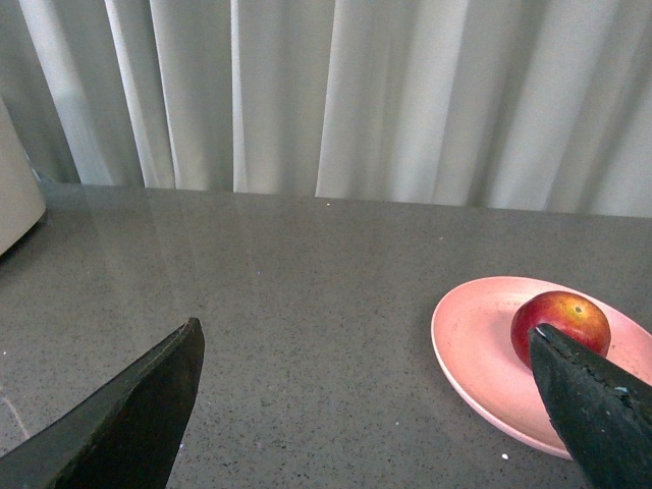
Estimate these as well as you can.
How much lateral travel brings the tool tip in line with the plate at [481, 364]? Give it in mm. right by 147 mm
can u tell if the apple is left or right of gripper right
After a 100 mm push forward along its pointing axis, is the end effector still shy of the apple? yes
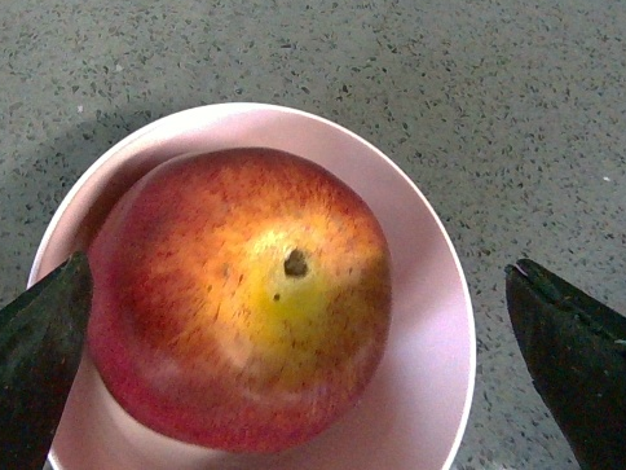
How much lateral travel brings the tool tip in line with the apple? Give it in mm. left by 11 mm
can u tell if the bowl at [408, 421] is left or right of gripper right
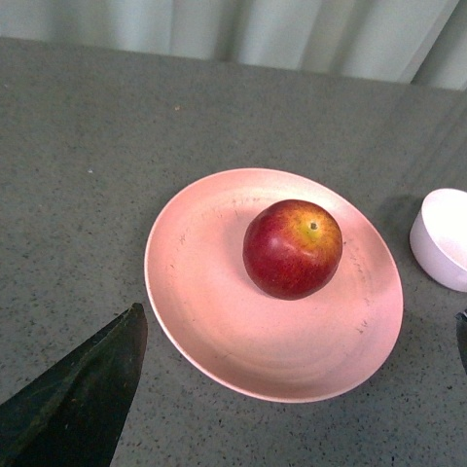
How much lateral travel brings the tool tip in line with the plate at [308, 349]? Give it in mm. right by 27 mm
can u tell if the bowl at [464, 243] is left or right of gripper right
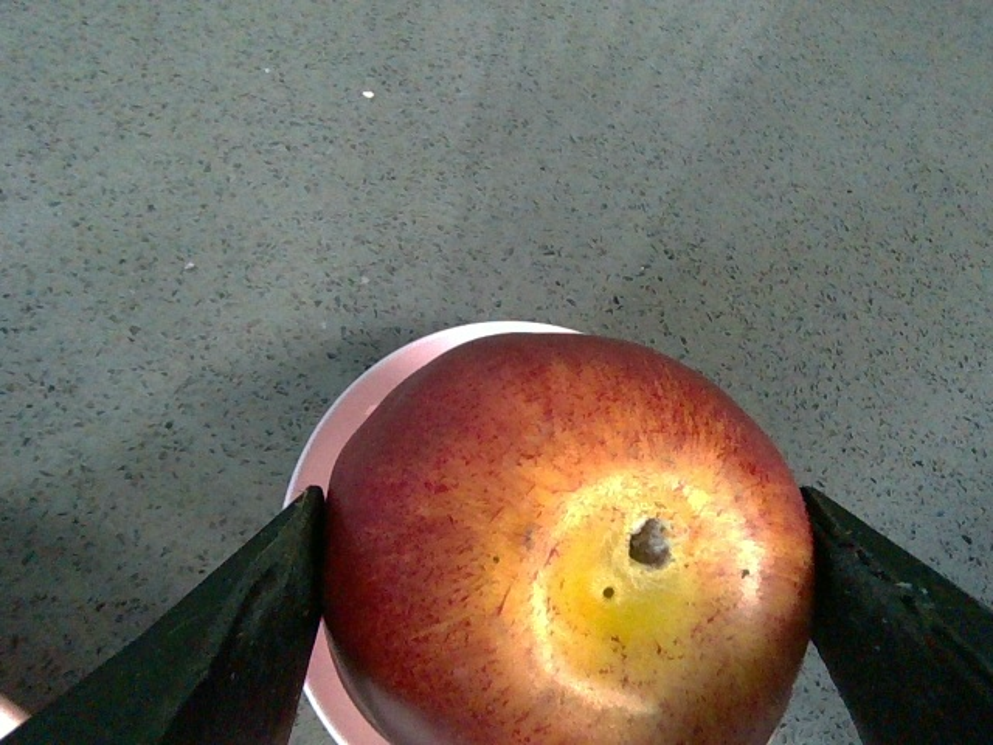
How much lateral travel brings the tool tip in line with the plate at [357, 391]? Give it in mm. left by 43 mm
